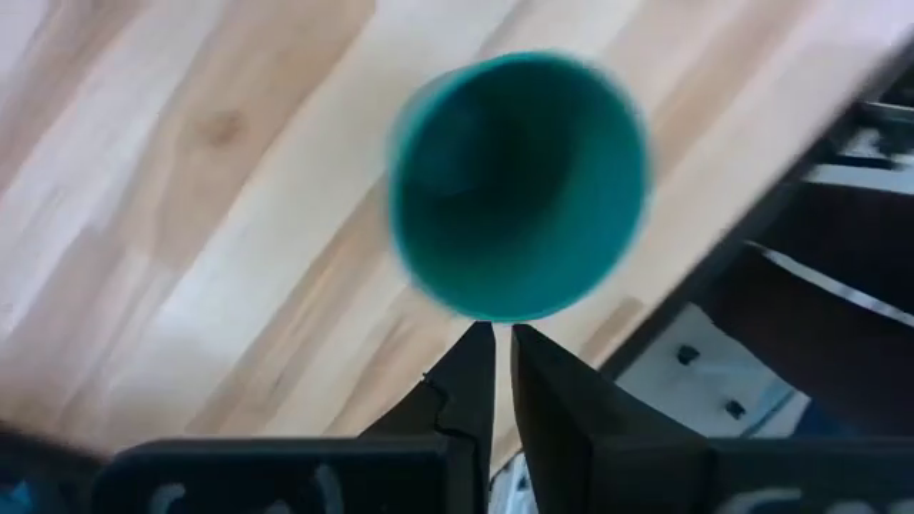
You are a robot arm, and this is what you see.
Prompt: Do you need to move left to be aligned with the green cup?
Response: No.

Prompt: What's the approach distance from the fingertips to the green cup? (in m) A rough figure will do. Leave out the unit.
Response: 0.11

